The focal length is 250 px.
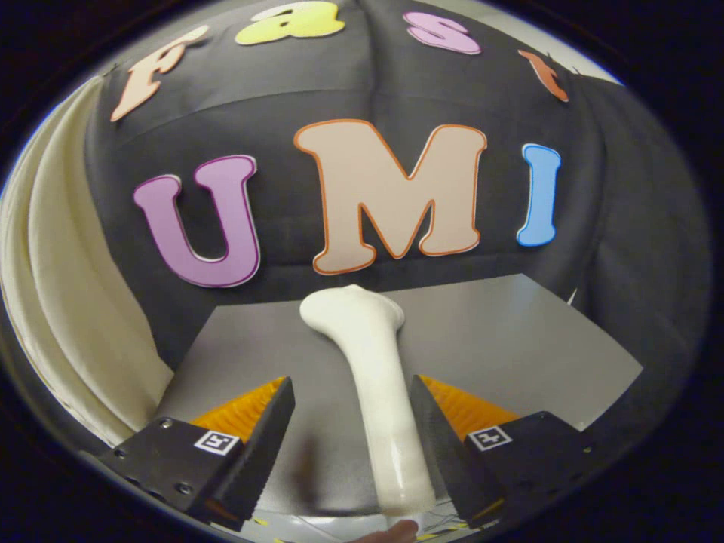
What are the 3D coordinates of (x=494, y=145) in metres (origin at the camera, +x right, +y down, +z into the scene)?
(0.270, -0.299, 0.387)

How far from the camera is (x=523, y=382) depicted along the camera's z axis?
17.1 centimetres

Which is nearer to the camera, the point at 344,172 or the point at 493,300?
the point at 493,300

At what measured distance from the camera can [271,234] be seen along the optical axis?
0.42 meters

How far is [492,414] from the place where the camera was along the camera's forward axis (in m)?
0.09

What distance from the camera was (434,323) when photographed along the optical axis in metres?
0.28

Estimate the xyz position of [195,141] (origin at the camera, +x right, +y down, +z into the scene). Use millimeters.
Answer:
(-292, -271, 303)

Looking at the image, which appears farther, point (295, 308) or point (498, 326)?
point (295, 308)

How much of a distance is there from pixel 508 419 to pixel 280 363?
0.21 meters

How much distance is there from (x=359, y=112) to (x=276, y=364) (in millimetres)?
436

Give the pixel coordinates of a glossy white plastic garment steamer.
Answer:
[375, 362]

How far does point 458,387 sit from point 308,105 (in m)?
0.49

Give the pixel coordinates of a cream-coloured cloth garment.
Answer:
[61,302]

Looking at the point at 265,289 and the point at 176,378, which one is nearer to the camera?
the point at 176,378

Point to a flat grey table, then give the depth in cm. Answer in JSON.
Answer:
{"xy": [532, 339], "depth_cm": 22.5}

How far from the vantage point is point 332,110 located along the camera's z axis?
0.33 m

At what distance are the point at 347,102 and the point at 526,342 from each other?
1.563 feet

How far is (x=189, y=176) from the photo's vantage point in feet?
1.11

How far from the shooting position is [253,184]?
1.202 feet

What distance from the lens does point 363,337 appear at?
0.647 ft
